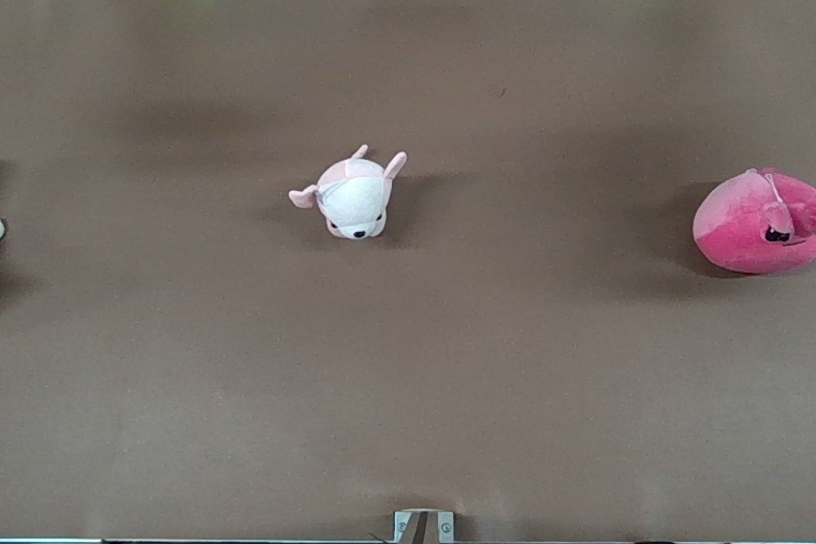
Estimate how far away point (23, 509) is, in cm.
97.4
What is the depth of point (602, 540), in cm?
95.9
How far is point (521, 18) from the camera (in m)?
1.247
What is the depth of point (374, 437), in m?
1.006
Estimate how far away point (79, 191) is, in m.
1.143
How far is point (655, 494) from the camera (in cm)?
97.1
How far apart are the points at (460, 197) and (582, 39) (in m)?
0.365
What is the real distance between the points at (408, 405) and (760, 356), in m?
0.520
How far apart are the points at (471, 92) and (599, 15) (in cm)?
27.5
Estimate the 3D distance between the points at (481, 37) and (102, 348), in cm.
78.9
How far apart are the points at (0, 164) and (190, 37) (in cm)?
37.4
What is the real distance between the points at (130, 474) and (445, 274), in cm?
52.8
